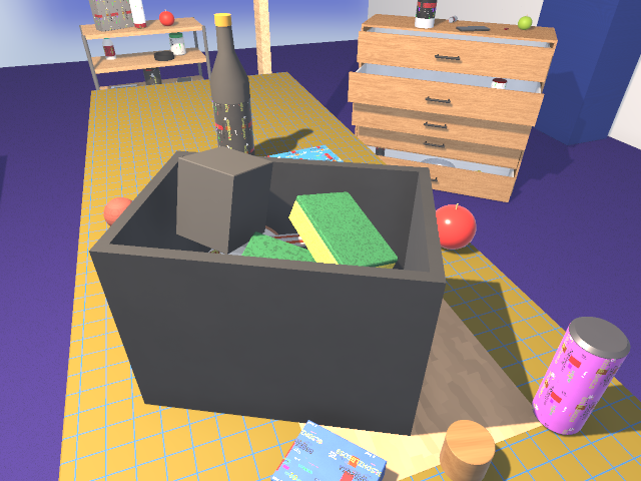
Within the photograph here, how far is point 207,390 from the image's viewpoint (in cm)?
48.7

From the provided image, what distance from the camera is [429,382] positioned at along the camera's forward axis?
21.51 inches

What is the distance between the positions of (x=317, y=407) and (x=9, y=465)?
3.873 ft

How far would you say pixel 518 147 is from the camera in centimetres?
210.3

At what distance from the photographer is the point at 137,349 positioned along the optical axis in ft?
1.51

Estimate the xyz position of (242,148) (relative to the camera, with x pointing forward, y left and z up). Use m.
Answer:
(0.939, 0.160, 0.189)

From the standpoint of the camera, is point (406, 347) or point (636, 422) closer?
point (406, 347)

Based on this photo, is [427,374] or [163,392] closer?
[163,392]

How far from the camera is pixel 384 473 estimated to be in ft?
1.48

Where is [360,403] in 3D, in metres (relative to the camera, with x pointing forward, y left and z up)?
(0.467, -0.041, -0.167)

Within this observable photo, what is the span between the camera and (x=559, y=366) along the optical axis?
45.7 centimetres

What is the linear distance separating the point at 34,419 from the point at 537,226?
83.35 inches

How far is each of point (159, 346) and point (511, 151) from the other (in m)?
2.17

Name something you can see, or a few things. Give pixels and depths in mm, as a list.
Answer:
- bottle (230,92): 866 mm
- can (579,374): 438 mm
- box (222,197): 445 mm
- cylinder (467,451): 434 mm

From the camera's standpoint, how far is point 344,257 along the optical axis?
43.2 cm

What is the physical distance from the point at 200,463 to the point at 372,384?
0.19m

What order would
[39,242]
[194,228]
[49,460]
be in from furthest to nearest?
[39,242] > [49,460] > [194,228]

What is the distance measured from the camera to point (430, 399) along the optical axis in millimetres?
527
